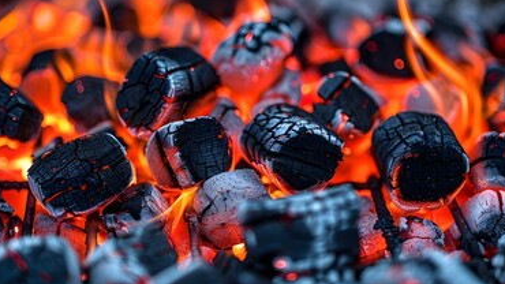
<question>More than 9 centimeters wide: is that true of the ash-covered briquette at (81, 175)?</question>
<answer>no</answer>
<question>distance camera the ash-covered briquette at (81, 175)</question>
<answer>49.7 centimeters</answer>
